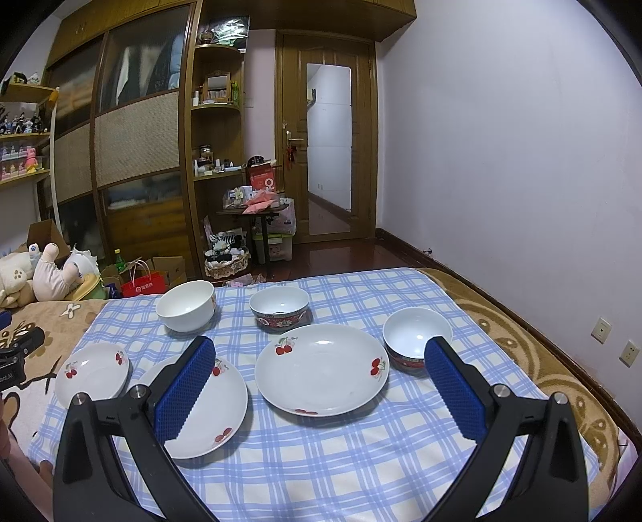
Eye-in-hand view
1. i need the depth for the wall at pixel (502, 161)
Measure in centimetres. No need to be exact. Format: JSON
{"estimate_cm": 94}
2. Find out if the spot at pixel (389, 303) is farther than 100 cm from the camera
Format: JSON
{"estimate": false}
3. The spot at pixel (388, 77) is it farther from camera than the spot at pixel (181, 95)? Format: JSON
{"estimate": true}
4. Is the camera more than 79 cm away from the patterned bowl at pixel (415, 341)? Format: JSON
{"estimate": false}
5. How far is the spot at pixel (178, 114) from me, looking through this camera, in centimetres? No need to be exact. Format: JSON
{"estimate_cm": 105}
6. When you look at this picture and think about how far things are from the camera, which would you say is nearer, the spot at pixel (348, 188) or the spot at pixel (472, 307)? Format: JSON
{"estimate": "spot at pixel (472, 307)"}
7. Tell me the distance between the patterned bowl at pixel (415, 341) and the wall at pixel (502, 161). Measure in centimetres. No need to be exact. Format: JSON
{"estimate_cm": 118}
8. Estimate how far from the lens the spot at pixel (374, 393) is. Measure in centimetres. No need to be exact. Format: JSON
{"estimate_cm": 27}
